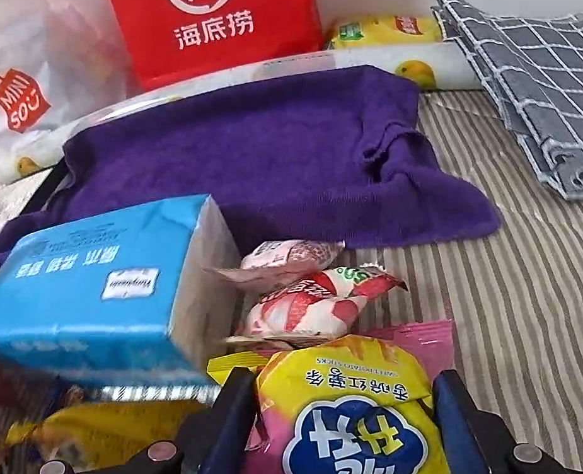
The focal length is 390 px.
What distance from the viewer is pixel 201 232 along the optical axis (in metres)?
0.18

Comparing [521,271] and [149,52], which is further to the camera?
[149,52]

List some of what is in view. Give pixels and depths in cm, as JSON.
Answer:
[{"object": "purple towel", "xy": [273, 152], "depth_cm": 31.5}, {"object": "yellow snack packet", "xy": [355, 416], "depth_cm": 8.9}, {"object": "blue tissue pack", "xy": [84, 290], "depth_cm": 15.9}]

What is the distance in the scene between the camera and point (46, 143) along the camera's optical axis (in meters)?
0.42

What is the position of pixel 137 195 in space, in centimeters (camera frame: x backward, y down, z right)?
(-31.9, -3.8, -13.4)

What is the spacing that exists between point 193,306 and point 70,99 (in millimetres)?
411

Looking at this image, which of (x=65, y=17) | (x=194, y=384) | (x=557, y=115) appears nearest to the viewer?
(x=194, y=384)

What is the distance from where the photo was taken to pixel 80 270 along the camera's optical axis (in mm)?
169

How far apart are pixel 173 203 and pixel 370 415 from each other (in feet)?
0.48

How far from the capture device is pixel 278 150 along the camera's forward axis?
1.039ft

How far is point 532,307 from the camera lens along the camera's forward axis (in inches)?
6.54

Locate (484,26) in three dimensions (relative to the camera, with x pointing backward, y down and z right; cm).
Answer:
(-29.5, -20.5, 17.1)

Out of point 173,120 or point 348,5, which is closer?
point 173,120

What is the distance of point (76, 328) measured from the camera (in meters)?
0.15

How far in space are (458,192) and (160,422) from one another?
19.4 centimetres

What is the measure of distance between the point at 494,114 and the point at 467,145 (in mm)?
71

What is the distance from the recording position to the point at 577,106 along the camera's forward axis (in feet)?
0.82

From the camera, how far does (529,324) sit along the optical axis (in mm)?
161
